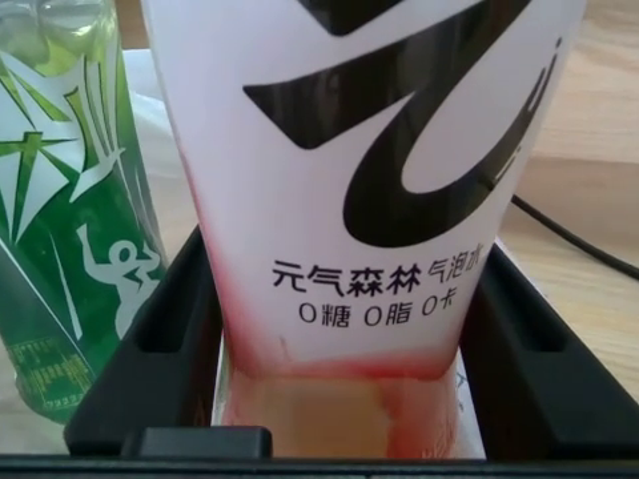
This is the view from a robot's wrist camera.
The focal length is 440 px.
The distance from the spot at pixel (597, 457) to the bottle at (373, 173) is fifty-four millimetres.
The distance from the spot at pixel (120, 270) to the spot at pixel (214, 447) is ninety-three millimetres.
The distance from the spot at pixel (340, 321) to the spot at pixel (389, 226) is twenty millimetres.
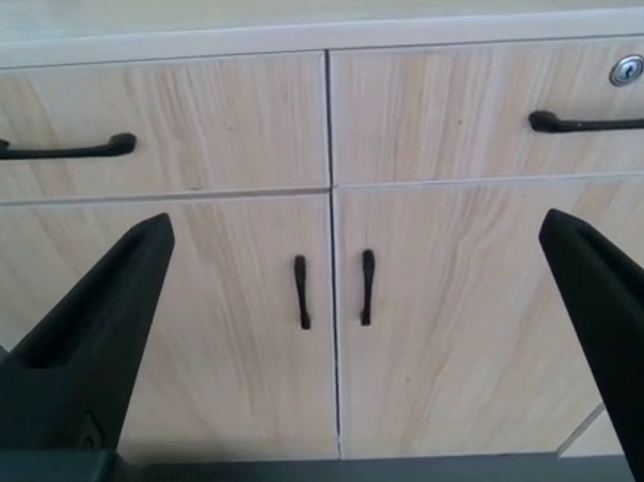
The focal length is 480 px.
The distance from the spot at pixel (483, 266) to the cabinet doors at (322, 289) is two hundred seven millimetres.
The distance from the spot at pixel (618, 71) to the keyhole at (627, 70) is seven millimetres.
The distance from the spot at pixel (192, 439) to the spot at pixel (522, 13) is one thousand thirty-six millimetres.
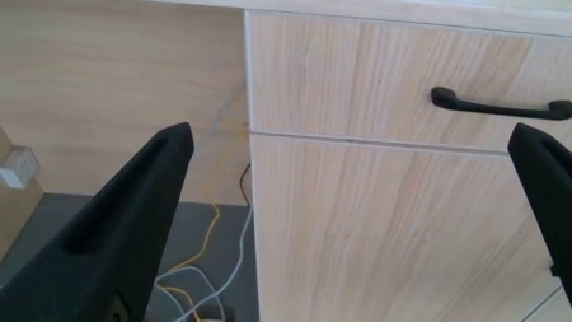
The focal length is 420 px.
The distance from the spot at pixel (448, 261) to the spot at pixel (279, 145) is two hundred ninety-nine millimetres.
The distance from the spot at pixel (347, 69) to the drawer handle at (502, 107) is one hundred forty millimetres.
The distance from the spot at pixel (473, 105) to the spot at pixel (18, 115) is one thousand one hundred ninety-seven millimetres.
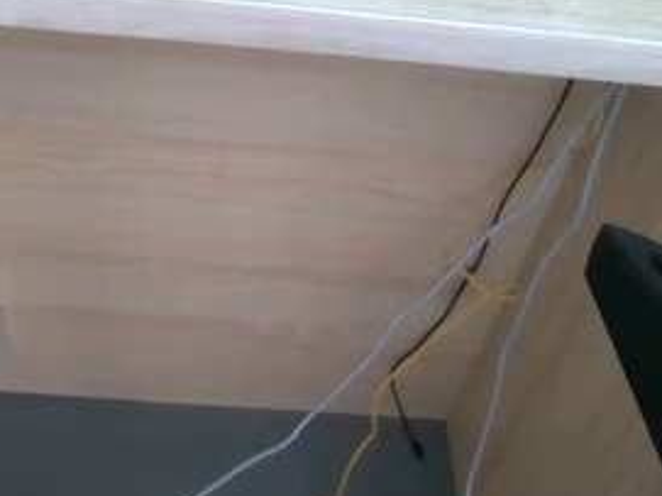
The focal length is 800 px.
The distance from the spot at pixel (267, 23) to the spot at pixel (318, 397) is one thousand seventy-two millimetres.
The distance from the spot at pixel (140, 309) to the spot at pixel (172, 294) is fifty-seven millimetres.
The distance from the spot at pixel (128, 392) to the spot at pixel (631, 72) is one thousand ninety-two millimetres.
